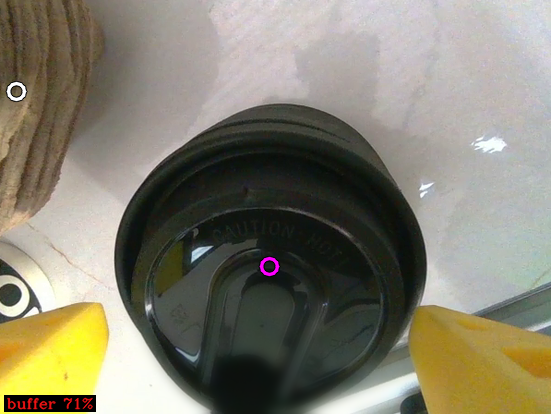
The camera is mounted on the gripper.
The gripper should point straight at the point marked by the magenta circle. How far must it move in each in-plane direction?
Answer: Right 0 centimeters, up 2 centimeters
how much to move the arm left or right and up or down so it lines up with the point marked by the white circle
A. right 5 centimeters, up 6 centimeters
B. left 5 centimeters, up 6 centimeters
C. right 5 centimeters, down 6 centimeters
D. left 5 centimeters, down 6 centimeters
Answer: B. left 5 centimeters, up 6 centimeters
